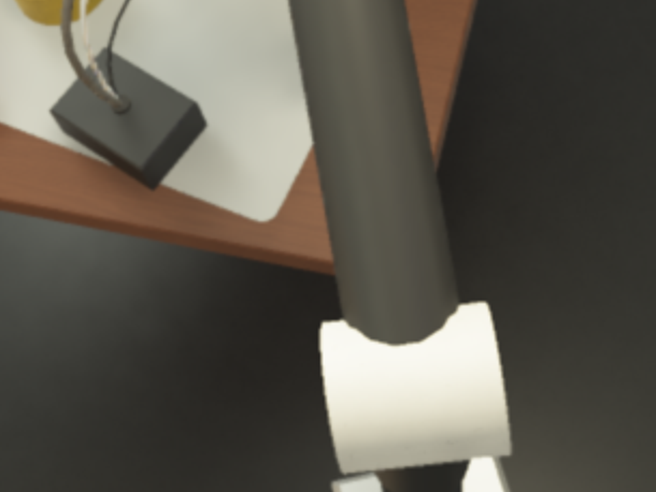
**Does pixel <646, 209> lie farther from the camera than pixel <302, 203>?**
Yep

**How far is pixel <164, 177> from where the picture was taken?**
The camera is 103 centimetres from pixel <164, 177>.

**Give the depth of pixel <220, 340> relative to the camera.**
176 centimetres or so.

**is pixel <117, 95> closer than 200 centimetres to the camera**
Yep

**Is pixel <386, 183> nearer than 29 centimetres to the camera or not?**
Nope

